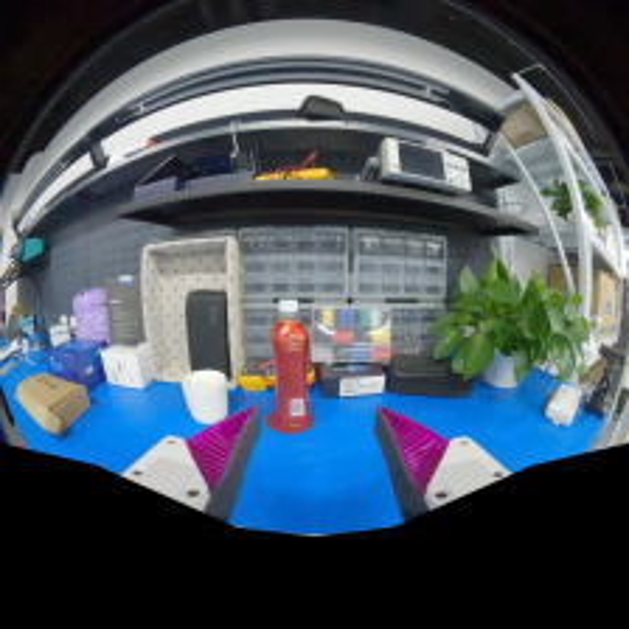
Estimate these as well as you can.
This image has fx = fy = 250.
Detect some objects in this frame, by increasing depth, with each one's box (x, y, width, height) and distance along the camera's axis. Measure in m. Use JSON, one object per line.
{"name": "white cup", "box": [183, 371, 44, 53], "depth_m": 0.365}
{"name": "red bottle", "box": [267, 300, 47, 132], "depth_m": 0.371}
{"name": "white box", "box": [101, 343, 53, 45], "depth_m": 0.466}
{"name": "black case", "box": [388, 354, 89, 45], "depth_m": 0.498}
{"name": "black case", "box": [185, 289, 48, 90], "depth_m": 0.516}
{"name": "beige pegboard tray", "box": [140, 236, 101, 152], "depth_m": 0.567}
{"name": "clear plastic drawer cabinet", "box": [312, 303, 132, 59], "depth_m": 0.581}
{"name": "clear plastic drawer cabinet", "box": [239, 227, 109, 73], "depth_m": 0.601}
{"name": "clear plastic drawer cabinet", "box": [354, 230, 92, 70], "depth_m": 0.612}

